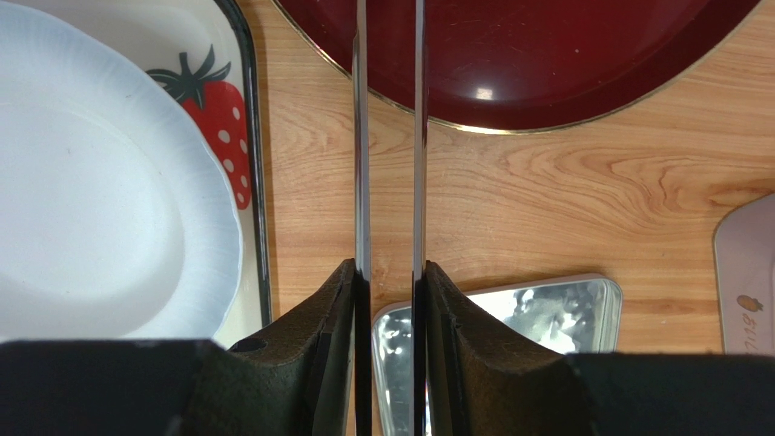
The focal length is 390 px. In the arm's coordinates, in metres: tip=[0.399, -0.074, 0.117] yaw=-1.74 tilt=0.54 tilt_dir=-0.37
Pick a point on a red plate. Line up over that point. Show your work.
Red plate: pixel (539, 64)
Going straight down, the gripper lands at: (373, 195)
Gap right in the image ≈ 0.095 m
Gap up in the image ≈ 0.077 m
Image right, in the arm's axes = (cos(yaw), sin(yaw)) = (cos(-1.74), sin(-1.74)) = (-0.168, -0.986)
Image up, in the arm's axes = (-sin(yaw), cos(yaw)) = (0.986, -0.168)
Move = gap right * image right + gap up * image up = 0.095 * (-0.168, -0.986) + 0.077 * (0.986, -0.168) = (0.060, -0.107) m
Target = tip + move = (0.399, -0.074) + (0.060, -0.107) = (0.459, -0.181) m
Length of the move = sqrt(0.060^2 + (-0.107)^2) = 0.123 m
Already lined up (within 0.02 m)? 0.123 >= 0.02, so no
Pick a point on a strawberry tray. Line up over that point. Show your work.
Strawberry tray: pixel (184, 38)
Going straight down, the gripper lands at: (373, 195)
Gap right in the image ≈ -0.096 m
Gap up in the image ≈ 0.088 m
Image right, in the arm's axes = (cos(yaw), sin(yaw)) = (cos(-1.74), sin(-1.74)) = (-0.168, -0.986)
Image up, in the arm's axes = (-sin(yaw), cos(yaw)) = (0.986, -0.168)
Move = gap right * image right + gap up * image up = -0.096 * (-0.168, -0.986) + 0.088 * (0.986, -0.168) = (0.103, 0.080) m
Target = tip + move = (0.399, -0.074) + (0.103, 0.080) = (0.502, 0.006) m
Length of the move = sqrt(0.103^2 + 0.080^2) = 0.130 m
Already lined up (within 0.02 m)? 0.130 >= 0.02, so no
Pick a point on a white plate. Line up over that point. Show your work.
White plate: pixel (122, 234)
Going straight down, the gripper lands at: (373, 195)
Gap right in the image ≈ -0.146 m
Gap up in the image ≈ -0.016 m
Image right, in the arm's axes = (cos(yaw), sin(yaw)) = (cos(-1.74), sin(-1.74)) = (-0.168, -0.986)
Image up, in the arm's axes = (-sin(yaw), cos(yaw)) = (0.986, -0.168)
Move = gap right * image right + gap up * image up = -0.146 * (-0.168, -0.986) + (-0.016) * (0.986, -0.168) = (0.009, 0.147) m
Target = tip + move = (0.399, -0.074) + (0.009, 0.147) = (0.408, 0.073) m
Length of the move = sqrt(0.009^2 + 0.147^2) = 0.147 m
Already lined up (within 0.02 m)? 0.147 >= 0.02, so no
